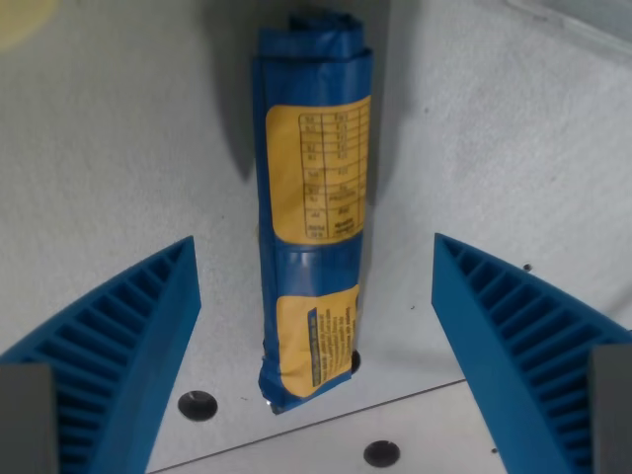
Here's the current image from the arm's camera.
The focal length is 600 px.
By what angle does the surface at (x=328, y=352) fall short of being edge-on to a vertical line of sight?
68 degrees
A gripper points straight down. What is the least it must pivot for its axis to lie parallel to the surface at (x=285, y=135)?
68 degrees
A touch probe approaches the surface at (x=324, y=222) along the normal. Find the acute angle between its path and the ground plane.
88 degrees
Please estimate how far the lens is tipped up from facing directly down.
28 degrees
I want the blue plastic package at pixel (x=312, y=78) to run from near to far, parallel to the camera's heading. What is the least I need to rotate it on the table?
4 degrees
